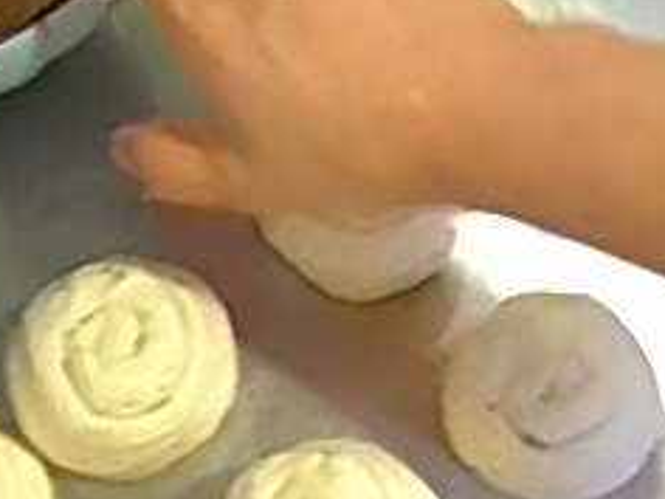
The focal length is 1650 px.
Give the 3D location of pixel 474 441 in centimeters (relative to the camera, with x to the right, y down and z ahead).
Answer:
(4.3, 5.7, 49.2)

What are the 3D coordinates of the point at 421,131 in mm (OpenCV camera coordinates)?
(21, -28, 393)

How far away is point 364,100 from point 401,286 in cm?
15.4

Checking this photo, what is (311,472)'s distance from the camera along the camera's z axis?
467 mm

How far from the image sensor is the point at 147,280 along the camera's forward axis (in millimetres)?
491

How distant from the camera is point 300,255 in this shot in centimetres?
54.4

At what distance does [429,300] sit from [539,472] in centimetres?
9.2

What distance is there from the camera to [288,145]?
40.9cm

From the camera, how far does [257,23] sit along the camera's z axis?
1.340ft

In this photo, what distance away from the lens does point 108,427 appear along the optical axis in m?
0.479

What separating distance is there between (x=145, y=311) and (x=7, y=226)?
8.5 centimetres

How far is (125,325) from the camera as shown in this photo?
1.586ft

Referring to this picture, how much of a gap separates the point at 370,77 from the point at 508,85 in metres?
0.034

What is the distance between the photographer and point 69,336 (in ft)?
1.583

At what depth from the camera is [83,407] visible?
479 millimetres

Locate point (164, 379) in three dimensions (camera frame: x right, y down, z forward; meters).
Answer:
(-0.048, 0.037, 0.479)

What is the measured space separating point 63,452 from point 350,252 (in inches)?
4.50

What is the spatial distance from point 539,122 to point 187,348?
0.152m
